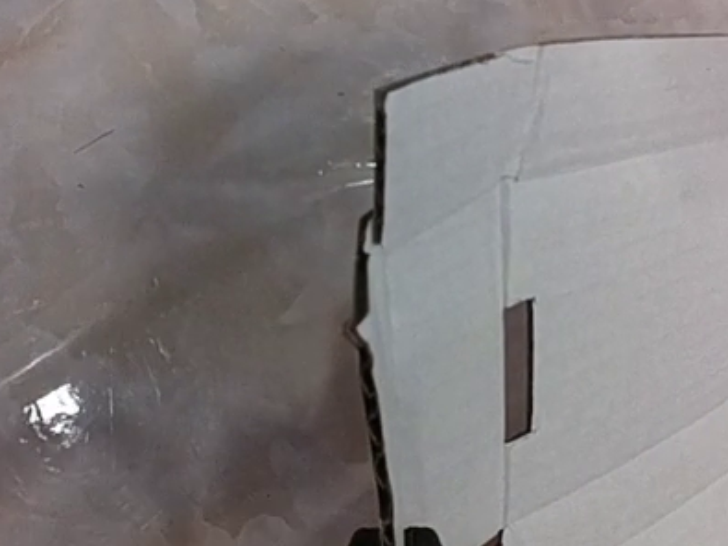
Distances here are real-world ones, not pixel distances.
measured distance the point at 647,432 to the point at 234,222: 117 mm
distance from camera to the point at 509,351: 116 mm
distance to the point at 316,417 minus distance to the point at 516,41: -55 mm
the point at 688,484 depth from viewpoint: 158 mm
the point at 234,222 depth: 170 mm
